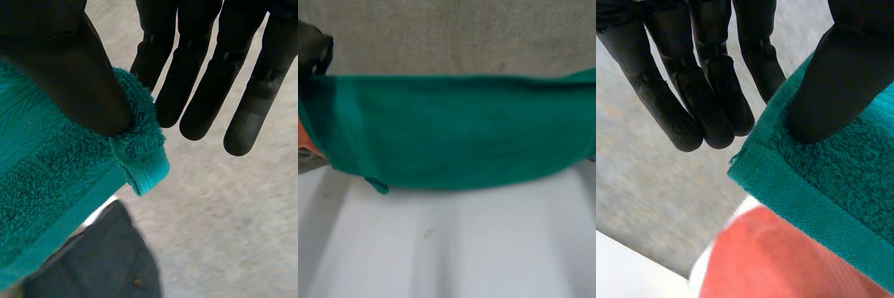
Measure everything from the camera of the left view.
Estimate how far the spot at pixel (106, 22) lies from the spot at pixel (282, 120) in the physical scene.
=> 52.1 cm
Let me know the depth of the spot at pixel (282, 120).
=> 54.9 cm
Which object, the spot at pixel (106, 22) or the spot at pixel (290, 117), has more distance to the camera?
=> the spot at pixel (106, 22)
Say the depth of the spot at pixel (213, 236).
=> 67.9 cm
Farther one, the spot at pixel (265, 187) or the spot at pixel (153, 233)?
=> the spot at pixel (153, 233)
What's the depth of the spot at pixel (125, 63) in this frame?
=> 67.2 cm
